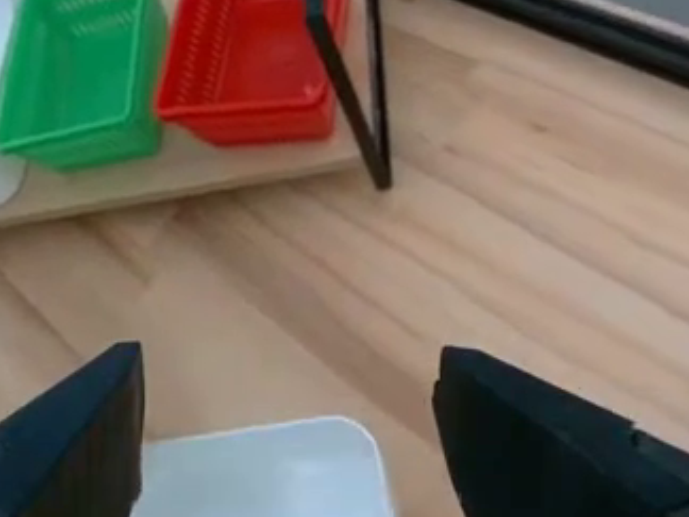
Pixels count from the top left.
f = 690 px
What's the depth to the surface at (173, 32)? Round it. 45 cm
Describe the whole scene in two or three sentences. The camera looks down at a light wooden surface, with two dark gripper fingers at the bottom left and bottom right and a white object with a rounded corner between them. At the top left, a green and a red plastic basket sit side by side on a wooden board with a black bar frame at its end. A black edge crosses the top right corner.
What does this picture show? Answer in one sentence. Two dark gripper fingers reach over a wooden surface with a white object between them, and a green basket and a red basket sit on a wooden board at the top left.
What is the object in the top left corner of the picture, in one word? Basket
